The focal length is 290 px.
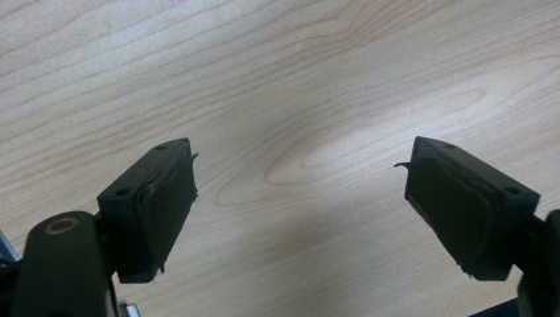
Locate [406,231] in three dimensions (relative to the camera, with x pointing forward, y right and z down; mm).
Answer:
(164, 72, 42)

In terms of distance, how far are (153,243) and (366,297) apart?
0.465 ft

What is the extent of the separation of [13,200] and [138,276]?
0.436 feet

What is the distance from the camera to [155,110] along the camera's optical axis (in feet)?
0.487

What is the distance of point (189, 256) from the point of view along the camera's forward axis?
0.163 meters

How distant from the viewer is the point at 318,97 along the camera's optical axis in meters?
0.150

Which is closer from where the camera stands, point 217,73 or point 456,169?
point 456,169

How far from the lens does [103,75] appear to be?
5.70 inches

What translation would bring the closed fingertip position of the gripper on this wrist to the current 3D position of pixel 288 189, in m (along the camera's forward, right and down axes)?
(0.044, -0.005, 0.009)

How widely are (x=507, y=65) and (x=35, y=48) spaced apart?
0.795 ft

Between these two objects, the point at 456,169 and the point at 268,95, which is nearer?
the point at 456,169

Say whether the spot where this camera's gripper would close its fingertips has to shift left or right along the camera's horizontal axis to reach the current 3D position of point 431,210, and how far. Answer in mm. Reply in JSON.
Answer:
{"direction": "right", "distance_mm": 39}

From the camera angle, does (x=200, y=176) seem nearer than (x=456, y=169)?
No

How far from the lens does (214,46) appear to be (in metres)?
0.144

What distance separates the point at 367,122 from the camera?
0.153 metres

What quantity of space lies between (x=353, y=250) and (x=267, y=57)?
11.7cm

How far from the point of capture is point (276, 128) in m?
0.152

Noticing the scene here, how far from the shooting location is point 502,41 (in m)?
0.148

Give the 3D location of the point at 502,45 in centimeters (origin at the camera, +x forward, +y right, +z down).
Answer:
(14.8, 11.6, -5.9)

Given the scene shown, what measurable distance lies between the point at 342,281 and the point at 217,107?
12.3cm

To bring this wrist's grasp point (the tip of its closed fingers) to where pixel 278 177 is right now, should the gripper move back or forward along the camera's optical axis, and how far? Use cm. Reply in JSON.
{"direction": "forward", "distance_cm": 4.3}

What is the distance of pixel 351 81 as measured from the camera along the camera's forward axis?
0.149m

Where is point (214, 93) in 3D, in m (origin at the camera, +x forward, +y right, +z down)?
(0.148, -0.034, -0.034)

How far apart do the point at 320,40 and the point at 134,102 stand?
0.101 meters

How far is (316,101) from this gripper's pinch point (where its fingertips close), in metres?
0.053
